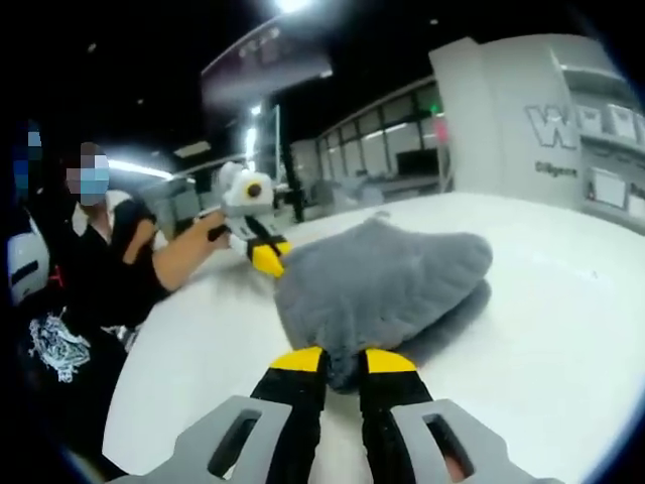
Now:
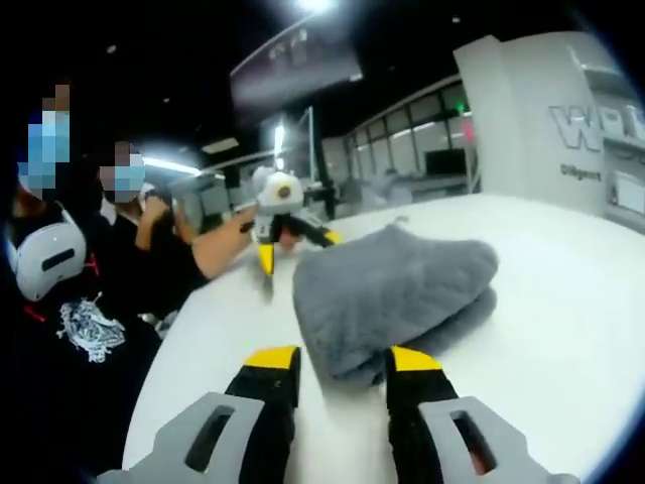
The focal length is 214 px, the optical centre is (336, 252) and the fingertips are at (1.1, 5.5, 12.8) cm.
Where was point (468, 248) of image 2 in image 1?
[462, 241]
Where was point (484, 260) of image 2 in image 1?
[479, 253]
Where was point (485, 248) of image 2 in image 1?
[479, 241]
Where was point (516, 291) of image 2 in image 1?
[508, 288]
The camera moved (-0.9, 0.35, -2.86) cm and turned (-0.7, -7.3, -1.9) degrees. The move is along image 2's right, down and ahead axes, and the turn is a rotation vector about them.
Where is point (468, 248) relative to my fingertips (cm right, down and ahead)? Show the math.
Match in image 1: (462, 241)
Lens distortion: too large to triangulate
Depth ≈ 14.5 cm
Right of the camera ≈ 10.3 cm
Down from the camera ≈ -0.3 cm
Offset = (right, down, depth) - fingertips = (10.3, -0.3, 14.5) - (1.1, 5.5, 12.8) = (9.2, -5.8, 1.7) cm
Is that point where the fingertips would close? no
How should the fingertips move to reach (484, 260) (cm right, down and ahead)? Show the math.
Match in image 1: (479, 253)
Lens distortion: too large to triangulate
Depth ≈ 13.4 cm
Right of the camera ≈ 11.2 cm
Down from the camera ≈ 0.6 cm
Offset = (right, down, depth) - fingertips = (11.2, 0.6, 13.4) - (1.1, 5.5, 12.8) = (10.1, -4.9, 0.6) cm
Is that point where the fingertips would close? no
